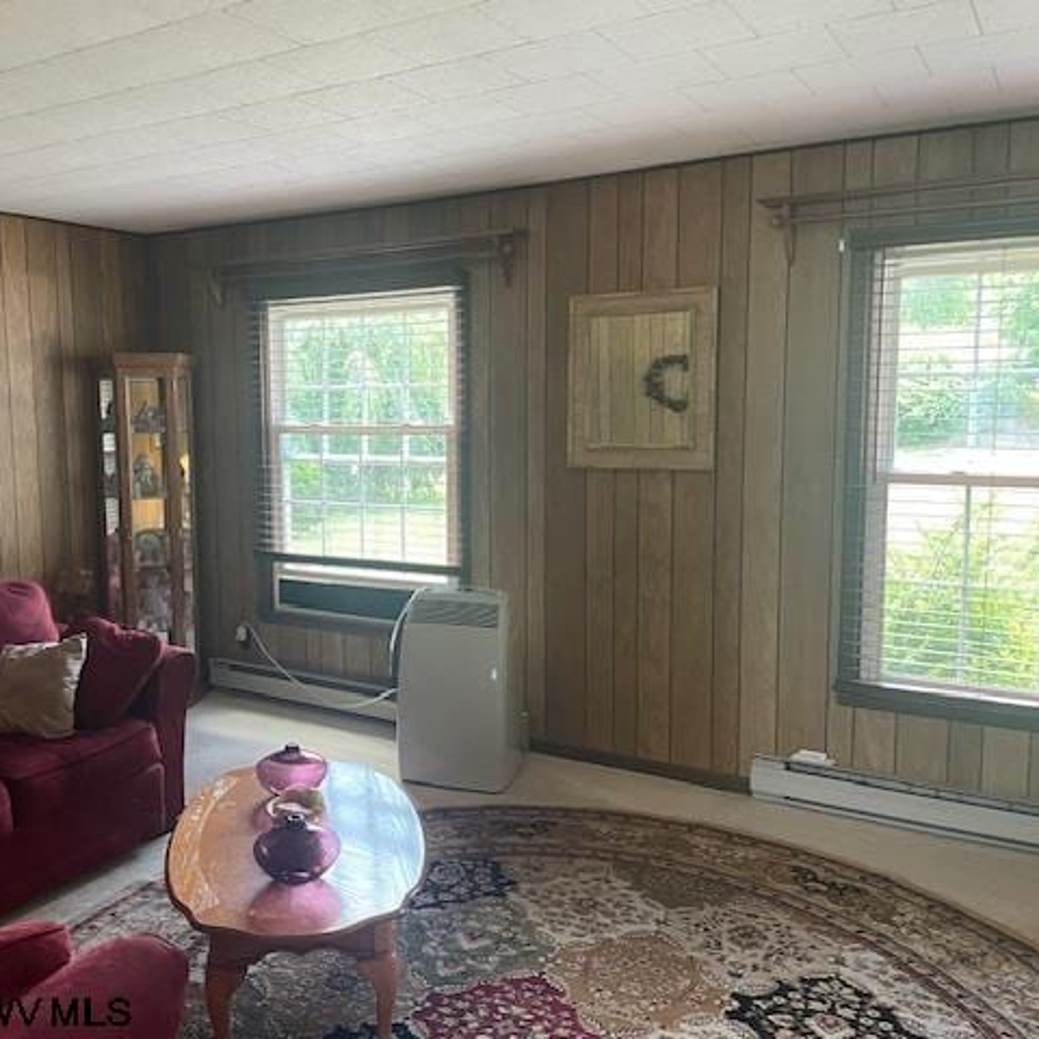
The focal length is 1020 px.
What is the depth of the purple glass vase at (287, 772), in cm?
287.3
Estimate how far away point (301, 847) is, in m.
2.334
